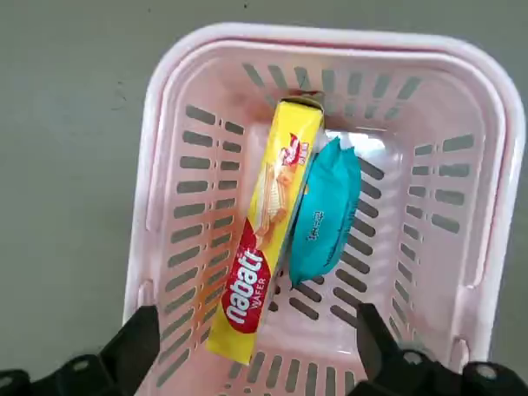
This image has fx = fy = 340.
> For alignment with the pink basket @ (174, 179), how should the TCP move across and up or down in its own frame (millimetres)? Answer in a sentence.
Aligning the claw with the pink basket @ (174, 179) in the gripper's own frame takes 57 millimetres to the left and 54 millimetres up.
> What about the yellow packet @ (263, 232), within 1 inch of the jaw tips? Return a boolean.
False
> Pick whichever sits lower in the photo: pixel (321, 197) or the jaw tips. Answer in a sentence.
The jaw tips are lower in the photo.
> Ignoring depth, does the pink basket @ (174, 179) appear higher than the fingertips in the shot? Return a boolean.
True.
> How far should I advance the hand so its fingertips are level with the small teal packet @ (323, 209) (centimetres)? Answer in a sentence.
The approach depth from the fingertips to the small teal packet @ (323, 209) is about 12.7 centimetres.
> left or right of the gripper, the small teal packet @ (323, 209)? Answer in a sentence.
Aligning the TCP with the small teal packet @ (323, 209) requires a shift to the right.
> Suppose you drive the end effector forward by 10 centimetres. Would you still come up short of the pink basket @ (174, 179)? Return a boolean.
False
